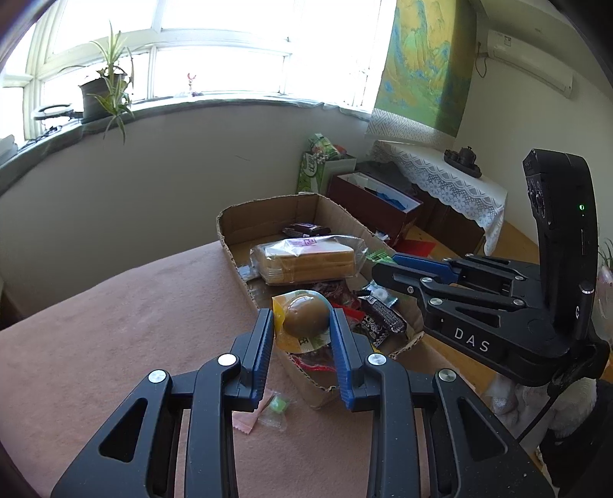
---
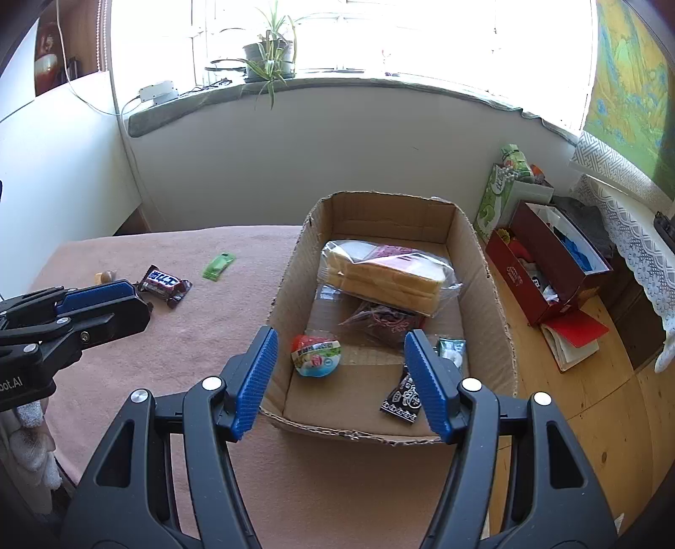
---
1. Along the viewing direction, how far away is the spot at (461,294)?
10.0 inches from the camera.
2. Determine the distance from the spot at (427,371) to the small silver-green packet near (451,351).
Roughly 5.5 inches.
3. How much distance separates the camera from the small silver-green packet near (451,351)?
I'd say 8.0 inches.
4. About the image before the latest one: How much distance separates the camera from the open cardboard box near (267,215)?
That's 13.6 inches.
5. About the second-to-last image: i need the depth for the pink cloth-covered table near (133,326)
I'd say 8.2 inches.
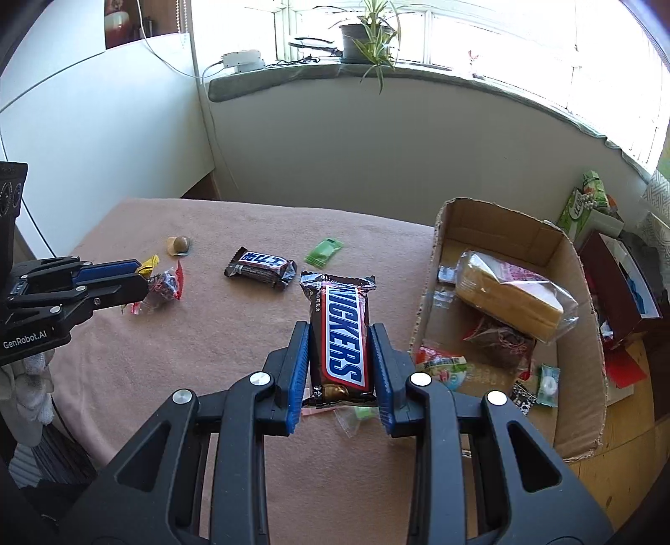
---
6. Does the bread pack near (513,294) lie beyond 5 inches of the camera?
yes
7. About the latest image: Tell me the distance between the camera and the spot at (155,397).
Roughly 6.9 inches from the viewpoint.
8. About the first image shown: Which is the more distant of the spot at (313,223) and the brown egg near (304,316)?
The spot at (313,223).
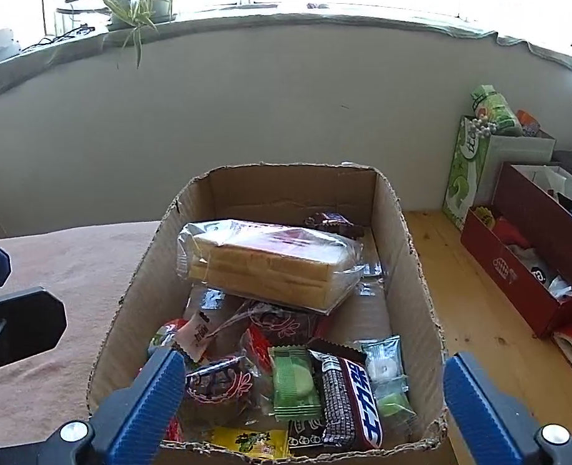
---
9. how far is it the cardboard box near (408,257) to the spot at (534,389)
About 17.1 inches apart.
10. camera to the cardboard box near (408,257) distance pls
About 9.5 inches.
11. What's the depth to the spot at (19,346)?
That's 3.4 inches.
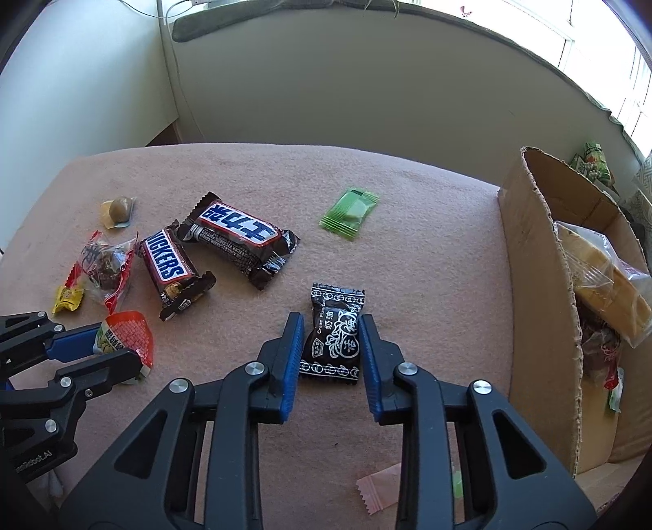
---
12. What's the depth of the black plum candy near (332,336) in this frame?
The black plum candy near (332,336) sits about 4.5 inches away.
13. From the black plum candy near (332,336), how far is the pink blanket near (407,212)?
Estimated: 4.3 inches.
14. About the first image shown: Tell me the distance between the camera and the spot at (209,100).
Looks like 20.0 inches.
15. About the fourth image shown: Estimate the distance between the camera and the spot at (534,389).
Maybe 18.3 inches.
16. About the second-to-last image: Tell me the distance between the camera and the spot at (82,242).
14.5 inches or so.
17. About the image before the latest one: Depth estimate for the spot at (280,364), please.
It's roughly 8.1 inches from the lens.
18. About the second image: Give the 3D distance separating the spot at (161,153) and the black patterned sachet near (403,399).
They're about 33.8 inches apart.
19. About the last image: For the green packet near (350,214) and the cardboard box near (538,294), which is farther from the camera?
The green packet, by depth.
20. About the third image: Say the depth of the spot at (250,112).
It's 24.8 inches away.
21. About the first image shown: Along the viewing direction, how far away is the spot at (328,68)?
Its depth is about 54.7 inches.
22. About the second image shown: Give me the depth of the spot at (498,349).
Roughly 6.4 inches from the viewpoint.
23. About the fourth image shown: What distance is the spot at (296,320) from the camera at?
I'd estimate 9.1 inches.
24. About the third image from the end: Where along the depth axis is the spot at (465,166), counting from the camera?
It's 23.5 inches away.
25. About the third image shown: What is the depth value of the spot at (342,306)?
4.6 inches from the camera.
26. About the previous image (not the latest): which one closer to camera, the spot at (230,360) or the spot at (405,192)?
the spot at (230,360)
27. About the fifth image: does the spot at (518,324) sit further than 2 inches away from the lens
yes
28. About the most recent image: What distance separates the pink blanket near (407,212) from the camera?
6.9 inches, roughly.
